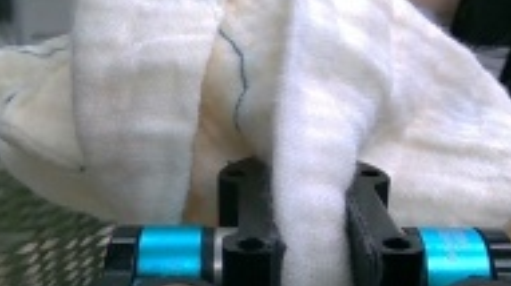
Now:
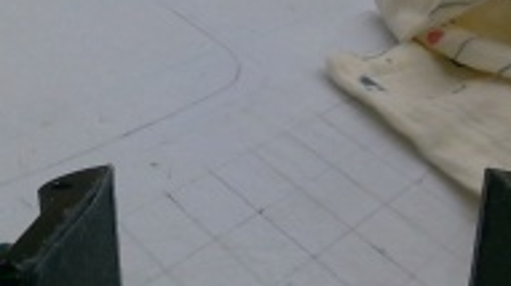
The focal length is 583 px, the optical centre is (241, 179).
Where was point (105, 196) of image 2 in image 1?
on the gripper
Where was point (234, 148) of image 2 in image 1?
out of view
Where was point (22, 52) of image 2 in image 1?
out of view
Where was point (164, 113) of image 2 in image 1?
out of view
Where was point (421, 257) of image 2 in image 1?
out of view
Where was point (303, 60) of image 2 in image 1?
out of view
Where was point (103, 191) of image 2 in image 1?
on the gripper
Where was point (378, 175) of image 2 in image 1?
out of view
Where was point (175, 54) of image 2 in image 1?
out of view
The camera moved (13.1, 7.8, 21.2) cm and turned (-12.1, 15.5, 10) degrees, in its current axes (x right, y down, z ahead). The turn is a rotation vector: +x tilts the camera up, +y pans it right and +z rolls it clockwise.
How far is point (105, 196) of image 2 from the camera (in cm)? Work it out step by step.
Same point in image 1: it moves with the camera, so can't triangulate
Estimated depth ≈ 9.6 cm
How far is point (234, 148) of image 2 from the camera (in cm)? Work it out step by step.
Same point in image 1: out of view, so can't triangulate
Estimated depth ≈ 21.4 cm
